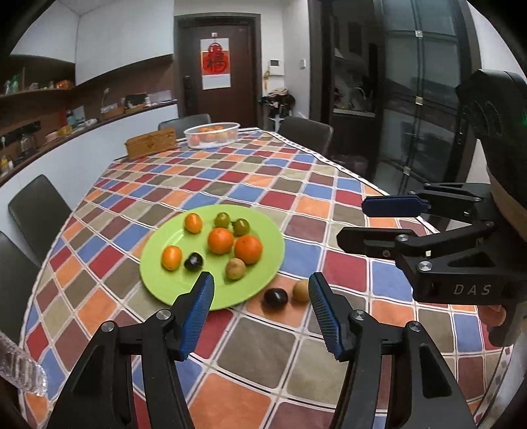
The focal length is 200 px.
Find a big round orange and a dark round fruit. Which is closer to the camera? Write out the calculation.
Big round orange: at (247, 247), depth ≈ 26.6 cm
Dark round fruit: at (275, 298), depth ≈ 21.8 cm
Depths: 21.8 < 26.6
Closer to the camera: dark round fruit
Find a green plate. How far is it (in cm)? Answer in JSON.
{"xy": [165, 285], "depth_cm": 23.7}
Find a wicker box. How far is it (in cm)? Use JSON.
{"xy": [161, 140], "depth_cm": 81.1}
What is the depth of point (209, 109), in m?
2.070
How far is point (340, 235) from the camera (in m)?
0.128
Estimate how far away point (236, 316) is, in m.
0.219
